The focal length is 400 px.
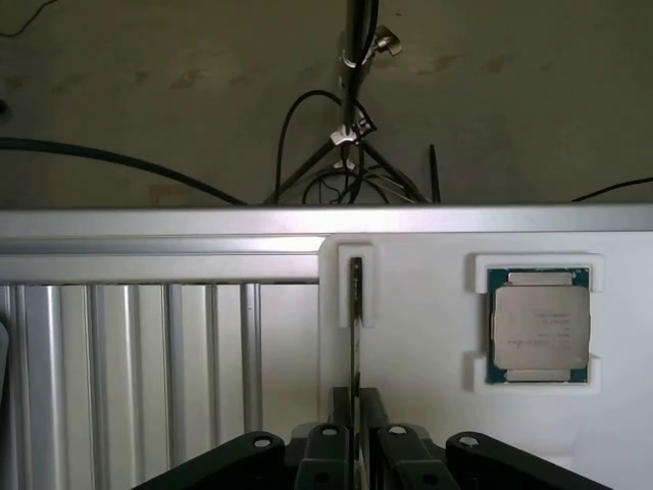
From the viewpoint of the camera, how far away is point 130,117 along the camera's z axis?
1.043 m

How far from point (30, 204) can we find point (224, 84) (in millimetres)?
605

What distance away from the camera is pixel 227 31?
104.1 centimetres

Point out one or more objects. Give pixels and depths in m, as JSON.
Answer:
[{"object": "white holder", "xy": [429, 358], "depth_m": 0.193}, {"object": "processor", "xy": [539, 325], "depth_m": 0.178}, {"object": "ram", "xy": [355, 337], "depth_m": 0.188}]

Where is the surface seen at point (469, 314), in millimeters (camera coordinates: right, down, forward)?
(69, 31, 191)

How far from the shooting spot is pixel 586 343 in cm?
17.7

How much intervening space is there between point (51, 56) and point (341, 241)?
123.1 centimetres

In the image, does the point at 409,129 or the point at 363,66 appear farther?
the point at 409,129

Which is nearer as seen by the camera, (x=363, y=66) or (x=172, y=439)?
(x=172, y=439)

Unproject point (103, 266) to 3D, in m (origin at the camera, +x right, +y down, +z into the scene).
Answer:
(-0.112, 0.009, 0.201)

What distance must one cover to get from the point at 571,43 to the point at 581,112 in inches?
7.16

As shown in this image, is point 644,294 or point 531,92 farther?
point 531,92

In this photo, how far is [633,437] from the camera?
0.191 metres

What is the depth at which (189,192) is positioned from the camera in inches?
40.91

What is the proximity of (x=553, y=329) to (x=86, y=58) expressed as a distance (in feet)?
4.124

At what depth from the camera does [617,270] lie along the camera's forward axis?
0.620 ft

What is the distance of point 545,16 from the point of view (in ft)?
3.373

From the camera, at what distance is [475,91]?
1.029m
